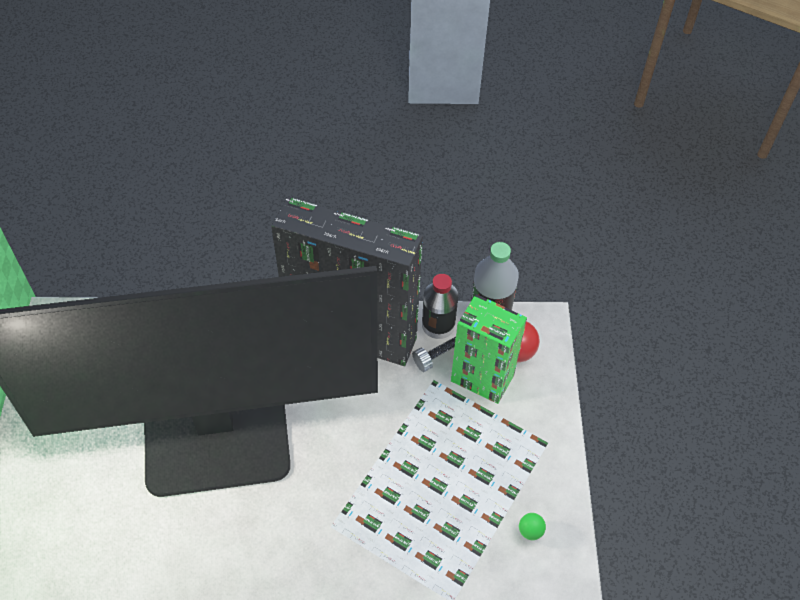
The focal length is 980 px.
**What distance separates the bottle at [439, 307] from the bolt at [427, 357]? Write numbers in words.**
Eight centimetres.

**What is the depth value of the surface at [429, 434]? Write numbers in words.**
One hundred fifty-four centimetres.

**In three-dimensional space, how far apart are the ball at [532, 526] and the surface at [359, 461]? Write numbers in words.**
Twenty-eight centimetres.

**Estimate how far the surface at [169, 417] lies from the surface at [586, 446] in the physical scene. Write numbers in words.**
One hundred fourteen centimetres.

